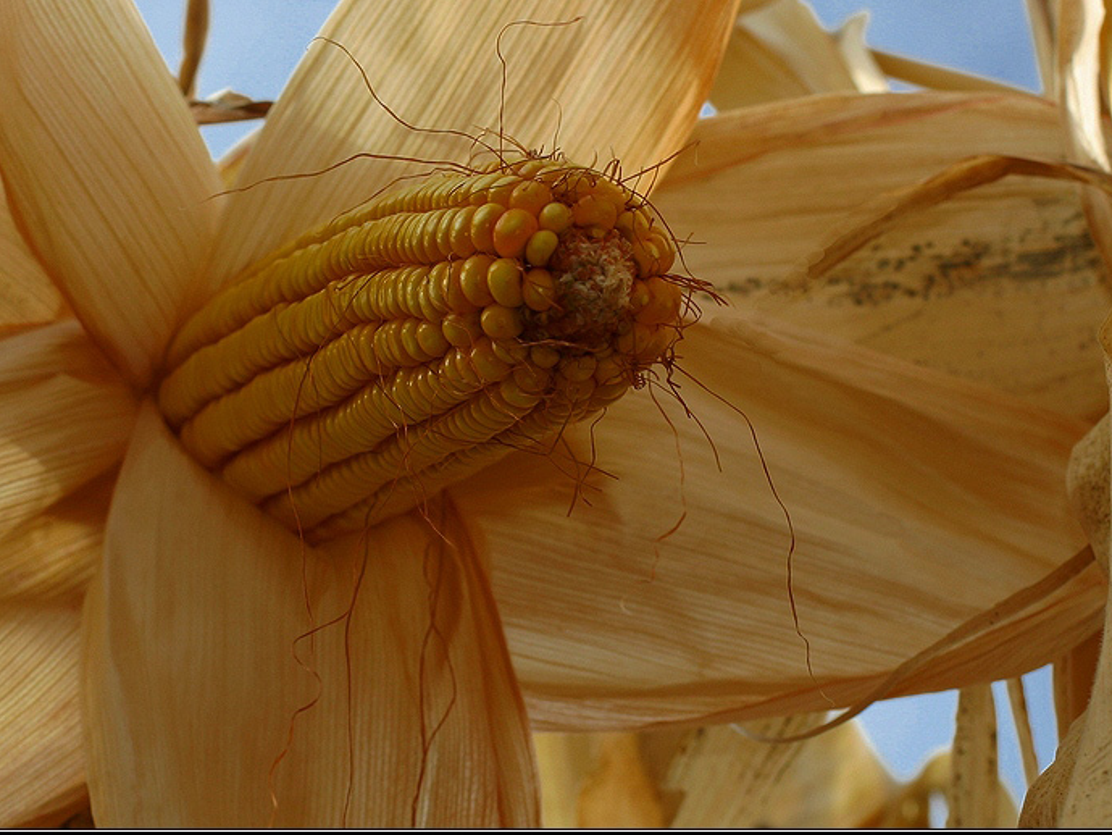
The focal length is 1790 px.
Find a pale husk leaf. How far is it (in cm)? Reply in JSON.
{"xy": [725, 535], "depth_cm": 33.9}
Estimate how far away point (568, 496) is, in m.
0.333
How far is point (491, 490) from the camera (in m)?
0.331
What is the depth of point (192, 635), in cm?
30.4
